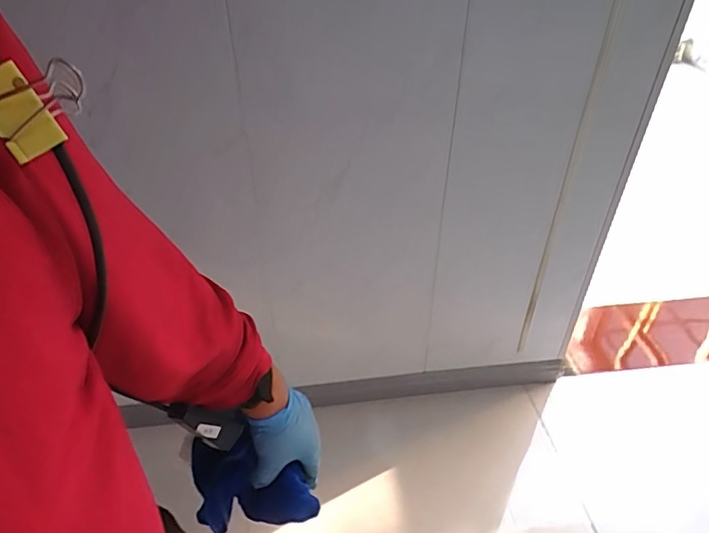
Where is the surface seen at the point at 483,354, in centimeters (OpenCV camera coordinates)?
(33.9, 23.1, 138.5)

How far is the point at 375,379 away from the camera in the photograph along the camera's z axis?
139.9 cm

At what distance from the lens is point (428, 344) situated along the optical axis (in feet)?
4.516

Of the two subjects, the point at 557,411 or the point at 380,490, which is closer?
the point at 380,490

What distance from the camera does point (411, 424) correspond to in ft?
4.690

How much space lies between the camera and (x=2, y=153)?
188 mm

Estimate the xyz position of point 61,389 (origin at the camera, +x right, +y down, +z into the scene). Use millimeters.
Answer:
(-122, 52, 215)

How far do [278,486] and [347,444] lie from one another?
86.1cm

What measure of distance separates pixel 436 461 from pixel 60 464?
1307mm

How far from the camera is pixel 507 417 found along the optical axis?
141.1 centimetres

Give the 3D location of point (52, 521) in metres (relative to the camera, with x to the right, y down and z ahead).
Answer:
(-0.113, 0.095, 0.192)

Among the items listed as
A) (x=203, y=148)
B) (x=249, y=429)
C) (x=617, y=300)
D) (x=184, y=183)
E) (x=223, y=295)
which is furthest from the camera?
(x=617, y=300)

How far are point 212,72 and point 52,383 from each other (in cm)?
89.5

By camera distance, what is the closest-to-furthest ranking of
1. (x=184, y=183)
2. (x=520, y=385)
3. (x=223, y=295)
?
(x=223, y=295)
(x=184, y=183)
(x=520, y=385)

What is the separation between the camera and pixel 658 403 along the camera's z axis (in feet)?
4.742

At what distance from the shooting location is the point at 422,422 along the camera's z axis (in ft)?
4.687

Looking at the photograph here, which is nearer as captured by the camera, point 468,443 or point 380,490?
point 380,490

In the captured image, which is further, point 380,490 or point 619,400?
point 619,400

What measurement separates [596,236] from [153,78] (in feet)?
3.324

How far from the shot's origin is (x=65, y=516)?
198 mm

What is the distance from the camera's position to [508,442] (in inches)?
54.58

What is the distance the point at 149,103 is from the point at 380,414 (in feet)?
3.201

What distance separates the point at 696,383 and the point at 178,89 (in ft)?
4.904
